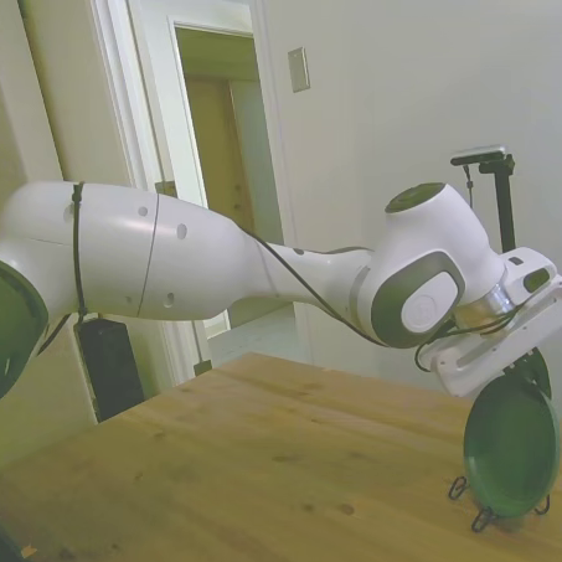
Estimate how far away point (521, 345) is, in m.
0.59
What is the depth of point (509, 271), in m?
0.55
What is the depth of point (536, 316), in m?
0.58
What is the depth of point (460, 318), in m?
0.56
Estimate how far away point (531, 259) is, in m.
0.56
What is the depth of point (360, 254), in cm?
56.7
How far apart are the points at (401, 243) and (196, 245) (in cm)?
20.7
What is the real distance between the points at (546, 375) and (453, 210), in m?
0.28
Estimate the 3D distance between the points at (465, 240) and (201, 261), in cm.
26.9
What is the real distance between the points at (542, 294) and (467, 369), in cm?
12.4
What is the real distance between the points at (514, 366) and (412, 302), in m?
0.22
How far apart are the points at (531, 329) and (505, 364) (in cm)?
5.3
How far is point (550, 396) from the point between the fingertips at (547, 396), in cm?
1.4
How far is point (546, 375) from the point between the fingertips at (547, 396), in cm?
4.5
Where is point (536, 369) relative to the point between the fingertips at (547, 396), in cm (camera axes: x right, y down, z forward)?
-3.0, -4.2, -3.4
